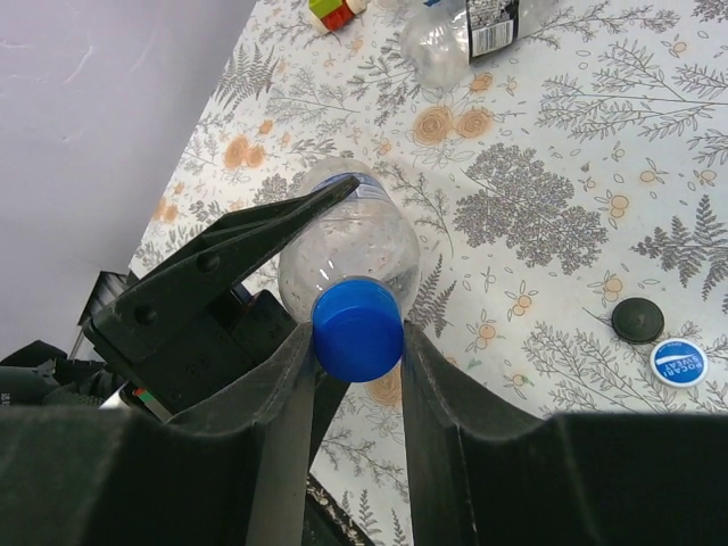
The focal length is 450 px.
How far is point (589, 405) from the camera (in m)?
0.299
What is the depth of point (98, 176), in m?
0.629
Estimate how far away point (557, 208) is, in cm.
33.7
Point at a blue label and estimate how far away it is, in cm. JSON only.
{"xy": [678, 361], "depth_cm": 26.5}
